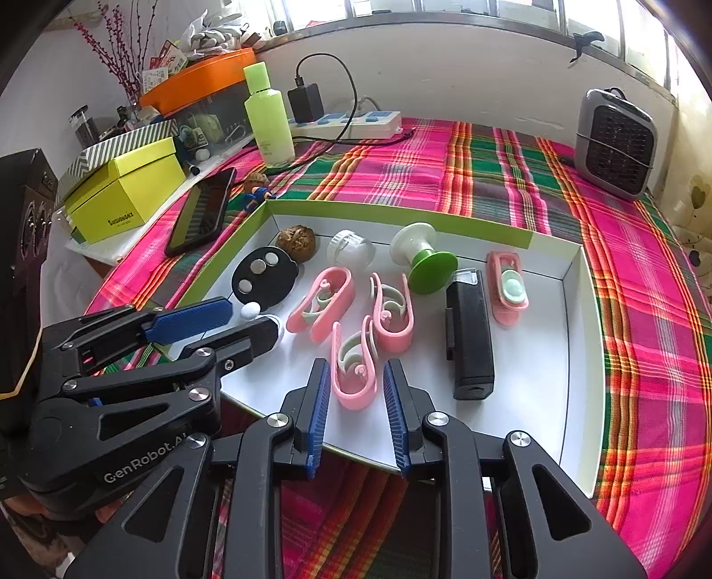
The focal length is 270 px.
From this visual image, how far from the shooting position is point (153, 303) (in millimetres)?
215

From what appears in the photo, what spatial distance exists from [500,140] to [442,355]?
0.361 meters

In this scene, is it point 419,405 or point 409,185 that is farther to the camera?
point 409,185

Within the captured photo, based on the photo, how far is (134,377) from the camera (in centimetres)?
7.2

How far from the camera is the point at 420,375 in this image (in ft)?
0.456

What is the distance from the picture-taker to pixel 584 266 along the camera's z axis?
12.1 centimetres

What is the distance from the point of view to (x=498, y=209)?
213mm

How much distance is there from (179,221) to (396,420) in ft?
1.100

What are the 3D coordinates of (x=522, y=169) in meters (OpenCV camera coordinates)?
(0.205, -0.158, 0.259)

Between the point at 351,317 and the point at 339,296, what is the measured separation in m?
0.018

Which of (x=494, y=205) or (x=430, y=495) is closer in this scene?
(x=430, y=495)

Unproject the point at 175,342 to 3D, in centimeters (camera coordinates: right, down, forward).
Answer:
(-10.3, 2.5, 13.3)

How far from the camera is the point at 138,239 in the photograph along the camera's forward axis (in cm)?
31.5

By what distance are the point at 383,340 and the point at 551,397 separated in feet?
0.332

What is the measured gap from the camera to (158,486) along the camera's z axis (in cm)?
4.4

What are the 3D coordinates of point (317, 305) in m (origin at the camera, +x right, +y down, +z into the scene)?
(-0.022, 0.004, 0.162)

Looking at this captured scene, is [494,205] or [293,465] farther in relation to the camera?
[494,205]

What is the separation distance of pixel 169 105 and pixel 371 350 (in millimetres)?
627

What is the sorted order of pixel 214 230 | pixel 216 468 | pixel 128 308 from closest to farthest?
pixel 216 468, pixel 128 308, pixel 214 230

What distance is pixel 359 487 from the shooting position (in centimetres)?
10.9

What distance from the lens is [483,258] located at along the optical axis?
17.2 centimetres

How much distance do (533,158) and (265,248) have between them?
13.95 inches

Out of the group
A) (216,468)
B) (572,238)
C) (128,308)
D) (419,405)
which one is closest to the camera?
(216,468)
